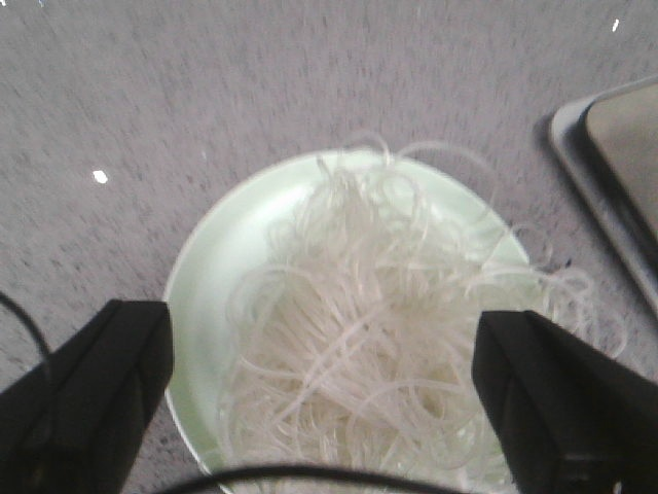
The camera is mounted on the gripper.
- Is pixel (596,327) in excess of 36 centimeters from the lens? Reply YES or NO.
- NO
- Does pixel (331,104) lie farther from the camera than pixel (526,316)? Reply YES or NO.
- YES
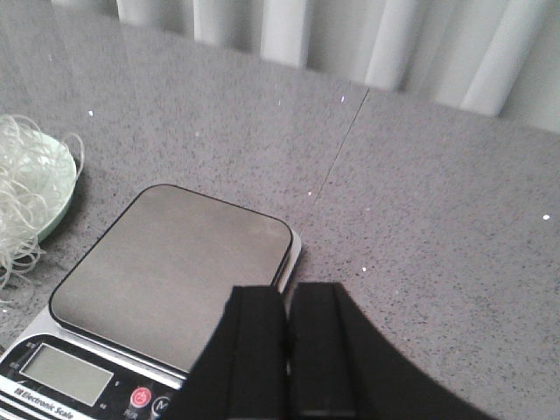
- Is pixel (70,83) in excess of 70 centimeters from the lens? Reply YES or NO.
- NO
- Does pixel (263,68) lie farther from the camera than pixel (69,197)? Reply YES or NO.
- YES
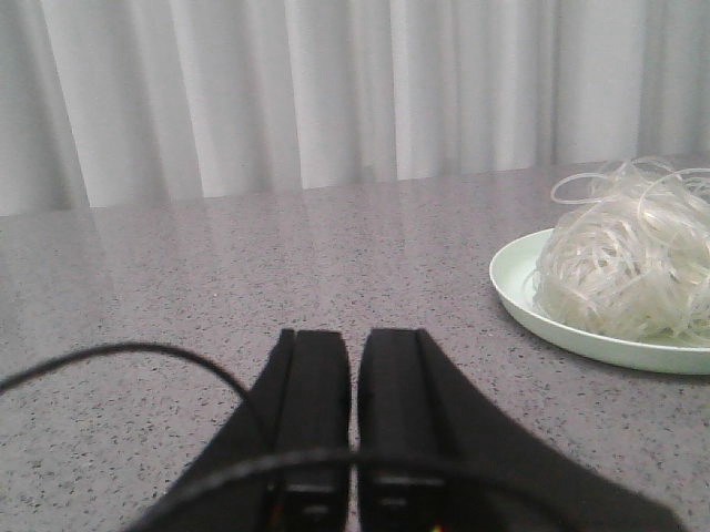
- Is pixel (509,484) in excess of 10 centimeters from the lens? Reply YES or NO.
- NO
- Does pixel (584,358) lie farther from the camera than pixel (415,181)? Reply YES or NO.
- NO
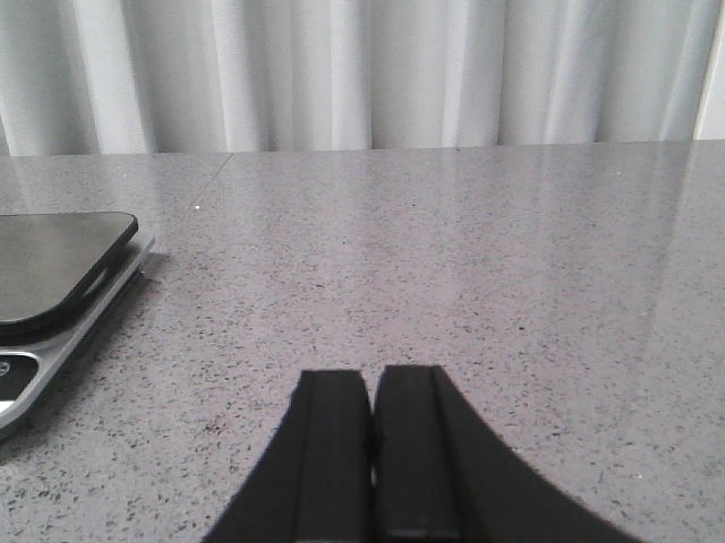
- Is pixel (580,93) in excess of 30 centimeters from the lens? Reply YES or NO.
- YES
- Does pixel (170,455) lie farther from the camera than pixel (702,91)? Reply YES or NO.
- NO
